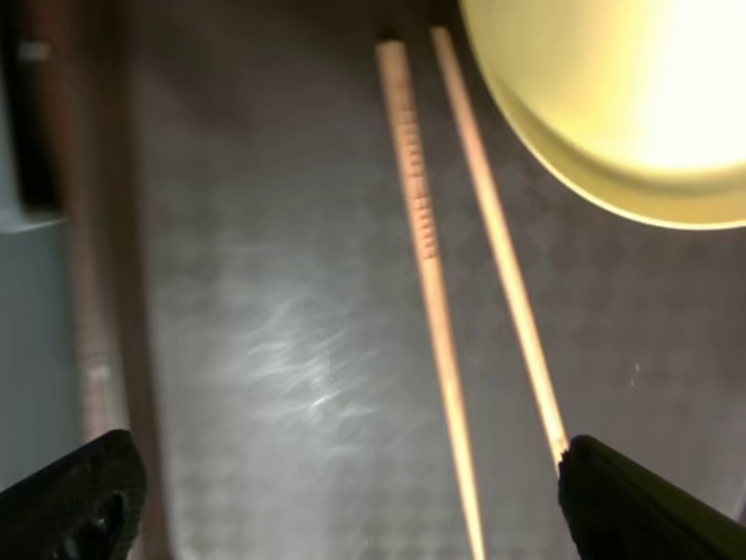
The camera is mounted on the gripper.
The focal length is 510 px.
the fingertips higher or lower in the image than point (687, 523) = higher
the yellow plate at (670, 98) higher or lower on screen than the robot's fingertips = higher
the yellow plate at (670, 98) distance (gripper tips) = 6.7 inches
